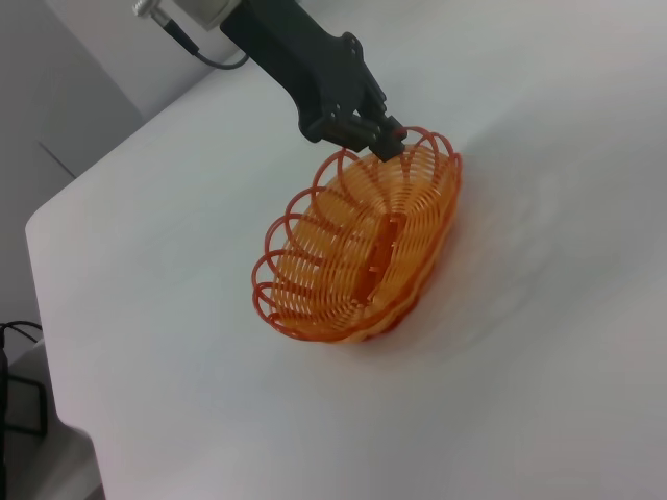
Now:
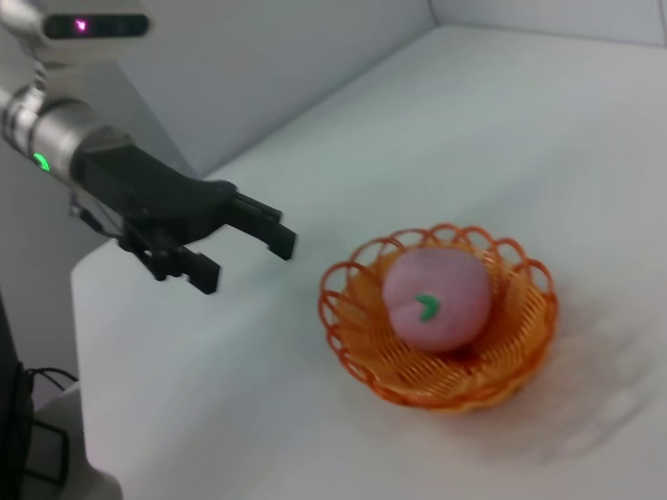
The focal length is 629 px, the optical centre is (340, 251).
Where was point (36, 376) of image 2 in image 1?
[7, 330]
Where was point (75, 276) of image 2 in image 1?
[28, 230]
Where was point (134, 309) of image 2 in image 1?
[92, 265]
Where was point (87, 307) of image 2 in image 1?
[43, 265]
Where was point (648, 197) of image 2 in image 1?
[589, 125]
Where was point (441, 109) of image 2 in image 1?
[388, 37]
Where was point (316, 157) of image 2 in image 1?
[264, 94]
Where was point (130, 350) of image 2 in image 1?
[91, 307]
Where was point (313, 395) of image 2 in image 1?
[272, 343]
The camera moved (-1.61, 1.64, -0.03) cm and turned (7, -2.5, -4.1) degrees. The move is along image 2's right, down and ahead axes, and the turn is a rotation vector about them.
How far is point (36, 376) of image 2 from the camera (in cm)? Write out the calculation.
Same point in image 1: (7, 330)
Lens distortion: small
Corrected for the turn = (7, 330) rotated by (-7, 2.5, 4.1) degrees = (27, 384)
Shift in x = 27 - 36 = -9 px, too small to triangulate
Depth ≈ 107.7 cm
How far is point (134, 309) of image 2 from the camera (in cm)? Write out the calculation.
Same point in image 1: (92, 265)
Lens distortion: small
Corrected for the turn = (92, 265) rotated by (-7, 2.5, 4.1) degrees = (118, 325)
Shift in x = 118 - 134 = -16 px
Pixels from centre = 118 - 340 = -222 px
Depth = (focal length · move right - pixels from centre · move ahead) / shift = (629 · (-1.61) - (-222) · (-0.03)) / (-16) = (-1012.69 - 6.66) / (-16) = -1019.35 / (-16) = 63.7 cm
